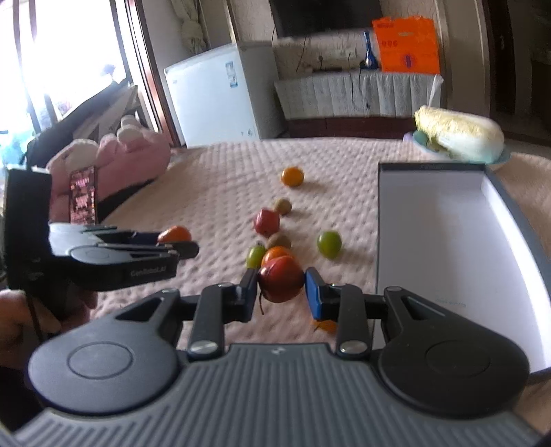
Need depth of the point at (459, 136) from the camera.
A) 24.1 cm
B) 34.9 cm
B)
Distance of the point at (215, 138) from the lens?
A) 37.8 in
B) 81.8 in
B)
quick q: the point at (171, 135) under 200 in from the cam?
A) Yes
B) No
A)
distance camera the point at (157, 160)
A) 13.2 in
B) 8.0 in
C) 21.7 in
C)
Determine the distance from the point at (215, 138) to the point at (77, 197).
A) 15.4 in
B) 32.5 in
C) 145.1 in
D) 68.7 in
D)
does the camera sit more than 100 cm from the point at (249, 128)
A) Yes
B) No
A)
